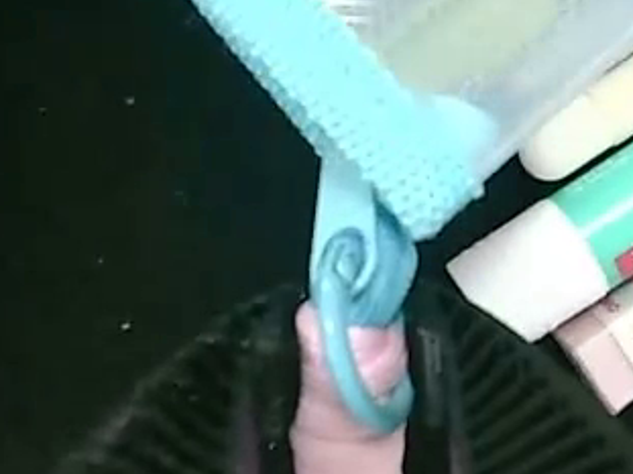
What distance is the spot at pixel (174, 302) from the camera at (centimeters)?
In camera coordinates, the spot at pixel (174, 302) has a depth of 17.2 cm.
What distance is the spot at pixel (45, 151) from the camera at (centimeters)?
In camera coordinates, the spot at pixel (45, 151) has a depth of 16.4 cm.
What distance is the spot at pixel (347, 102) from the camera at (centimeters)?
In camera coordinates, the spot at pixel (347, 102) has a depth of 12.0 cm.
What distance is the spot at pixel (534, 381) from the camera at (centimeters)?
In camera coordinates, the spot at pixel (534, 381) has a depth of 10.8 cm.
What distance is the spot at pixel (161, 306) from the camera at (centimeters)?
In camera coordinates, the spot at pixel (161, 306) has a depth of 17.2 cm.
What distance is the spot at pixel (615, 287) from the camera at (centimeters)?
In camera coordinates, the spot at pixel (615, 287) has a depth of 17.0 cm.
